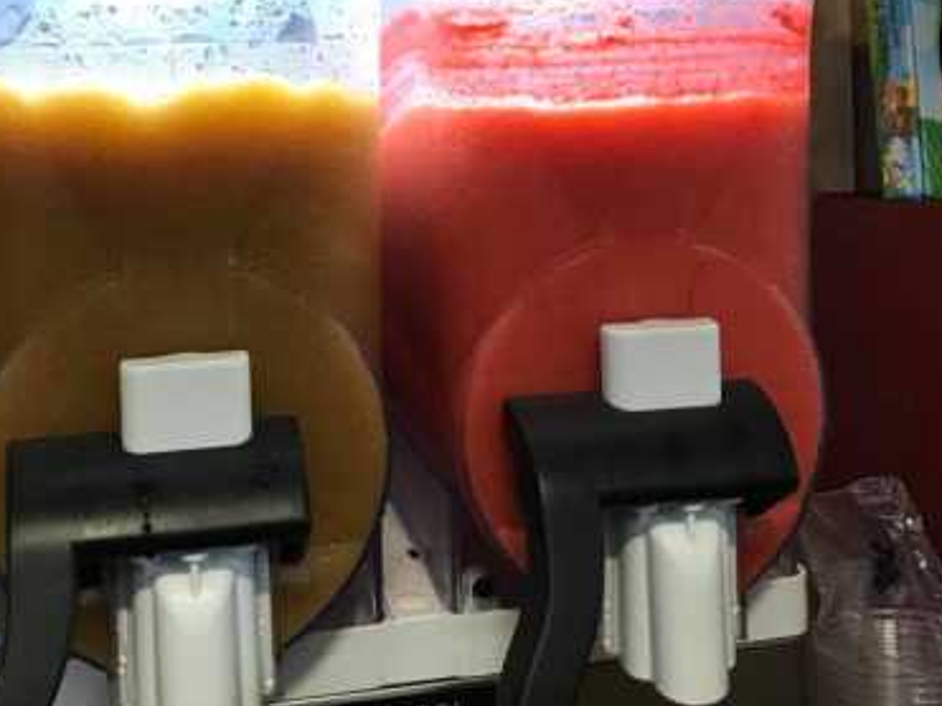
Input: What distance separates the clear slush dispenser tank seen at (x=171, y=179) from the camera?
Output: About 0.845 m from the camera.
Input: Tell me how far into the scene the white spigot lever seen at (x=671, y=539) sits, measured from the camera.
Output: 0.833 m from the camera.
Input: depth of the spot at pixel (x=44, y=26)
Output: Looks like 0.848 m.
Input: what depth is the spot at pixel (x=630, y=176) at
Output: That's 0.883 m.
